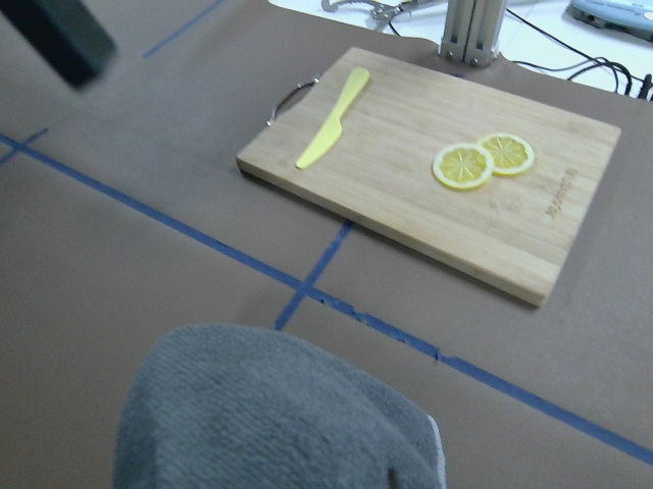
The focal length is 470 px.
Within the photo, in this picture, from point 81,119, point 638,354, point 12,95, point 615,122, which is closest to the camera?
point 638,354

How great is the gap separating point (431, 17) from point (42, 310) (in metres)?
0.77

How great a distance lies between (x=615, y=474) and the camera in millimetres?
315

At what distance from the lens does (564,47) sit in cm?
77.0

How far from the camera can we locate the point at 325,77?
57.1cm

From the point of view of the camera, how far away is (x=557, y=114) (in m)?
0.51

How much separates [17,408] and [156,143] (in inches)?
11.88

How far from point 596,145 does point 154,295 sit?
45.4 centimetres

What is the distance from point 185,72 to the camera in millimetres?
617

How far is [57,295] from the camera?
423mm

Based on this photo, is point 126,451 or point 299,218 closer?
point 126,451

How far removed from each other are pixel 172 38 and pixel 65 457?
55.8 cm

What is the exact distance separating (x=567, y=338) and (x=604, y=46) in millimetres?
613

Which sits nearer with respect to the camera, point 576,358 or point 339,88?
point 576,358

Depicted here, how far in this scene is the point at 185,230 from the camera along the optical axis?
460 mm

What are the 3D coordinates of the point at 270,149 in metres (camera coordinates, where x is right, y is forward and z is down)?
(-0.060, 0.502, -0.100)

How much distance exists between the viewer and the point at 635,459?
31.9cm

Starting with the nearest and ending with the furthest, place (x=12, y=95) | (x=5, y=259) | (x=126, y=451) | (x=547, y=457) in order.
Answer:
(x=126, y=451) < (x=547, y=457) < (x=5, y=259) < (x=12, y=95)

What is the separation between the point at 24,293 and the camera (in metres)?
0.43

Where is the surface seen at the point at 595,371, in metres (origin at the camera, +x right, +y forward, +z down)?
(0.203, 0.356, 0.097)

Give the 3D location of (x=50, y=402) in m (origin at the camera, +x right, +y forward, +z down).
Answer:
(-0.215, 0.365, 0.125)

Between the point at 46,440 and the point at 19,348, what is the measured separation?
0.291ft

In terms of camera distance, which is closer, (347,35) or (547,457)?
(547,457)
